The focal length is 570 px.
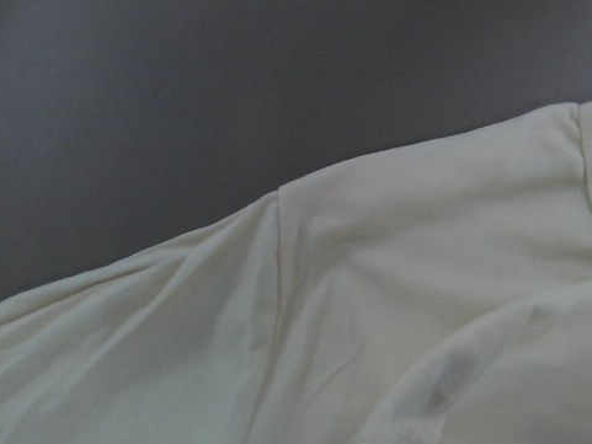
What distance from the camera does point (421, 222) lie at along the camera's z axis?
22.3 cm

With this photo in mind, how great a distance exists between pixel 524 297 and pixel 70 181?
198mm

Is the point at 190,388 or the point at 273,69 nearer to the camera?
the point at 190,388

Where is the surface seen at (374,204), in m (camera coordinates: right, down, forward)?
(0.032, -0.007, 0.228)

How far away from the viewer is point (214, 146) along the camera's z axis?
251 millimetres

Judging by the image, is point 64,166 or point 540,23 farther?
point 64,166

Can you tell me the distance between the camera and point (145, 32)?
10.93 inches

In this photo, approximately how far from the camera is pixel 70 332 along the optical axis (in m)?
0.231

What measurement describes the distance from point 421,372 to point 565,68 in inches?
5.51

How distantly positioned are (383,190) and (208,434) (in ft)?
0.373

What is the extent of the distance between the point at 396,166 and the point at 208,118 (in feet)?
0.290

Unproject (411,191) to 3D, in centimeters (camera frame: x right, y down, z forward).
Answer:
(4.6, -1.2, 22.7)

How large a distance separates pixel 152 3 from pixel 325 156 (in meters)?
0.125

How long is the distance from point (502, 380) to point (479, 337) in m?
0.017

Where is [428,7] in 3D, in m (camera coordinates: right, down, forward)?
(0.060, -0.098, 0.254)

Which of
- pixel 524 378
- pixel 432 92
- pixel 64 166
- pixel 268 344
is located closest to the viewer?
pixel 524 378

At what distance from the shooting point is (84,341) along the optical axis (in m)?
0.231

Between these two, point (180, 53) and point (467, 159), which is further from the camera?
point (180, 53)

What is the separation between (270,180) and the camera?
243mm

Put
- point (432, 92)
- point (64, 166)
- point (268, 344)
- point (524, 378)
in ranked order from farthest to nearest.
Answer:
point (64, 166)
point (432, 92)
point (268, 344)
point (524, 378)

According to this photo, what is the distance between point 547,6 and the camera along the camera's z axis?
24.3cm

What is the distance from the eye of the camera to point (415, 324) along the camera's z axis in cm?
21.2

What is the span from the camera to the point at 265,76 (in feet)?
0.846
